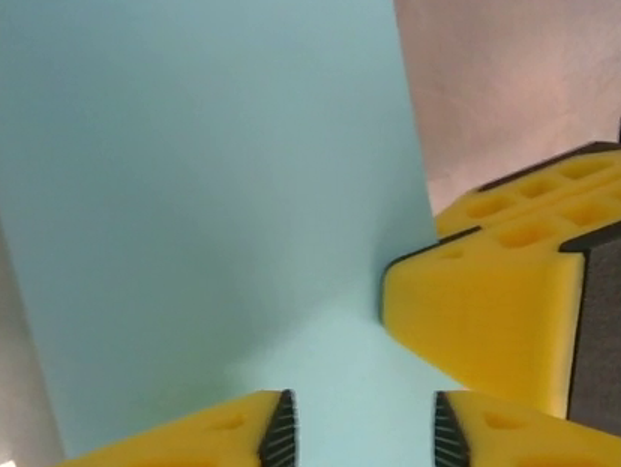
(1) Tell me the distance from the camera to the surface at (542, 26).
(A) 0.119 m
(B) 0.246 m
(C) 0.171 m
Solution: B
(2) Give me the range from the camera to the surface at (486, 311).
(A) 0.104 m
(B) 0.188 m
Solution: A
(3) Which is at a greater distance from the camera, the surface at (245, 458) or the surface at (216, 380)?
(A) the surface at (216, 380)
(B) the surface at (245, 458)
Solution: A
(4) For this image, determine the depth of the surface at (47, 126).
(A) 0.104 m
(B) 0.023 m
(C) 0.049 m
(D) 0.221 m
Solution: A
